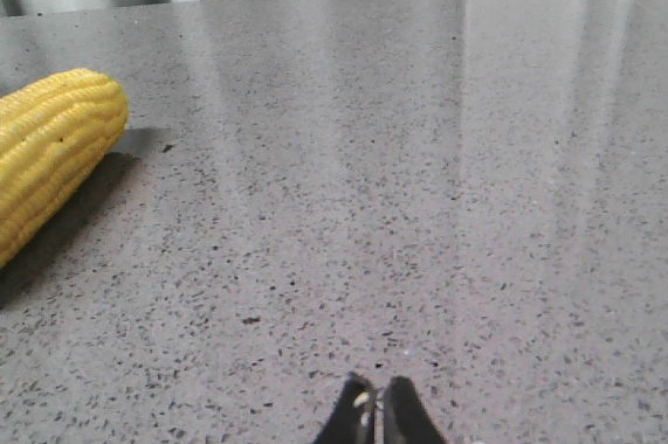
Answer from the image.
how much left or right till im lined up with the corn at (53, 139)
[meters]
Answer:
0.136 m to the left, roughly.
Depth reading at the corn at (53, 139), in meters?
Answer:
Approximately 0.244 m.
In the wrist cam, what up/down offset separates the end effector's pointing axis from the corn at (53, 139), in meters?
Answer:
0.034 m up.
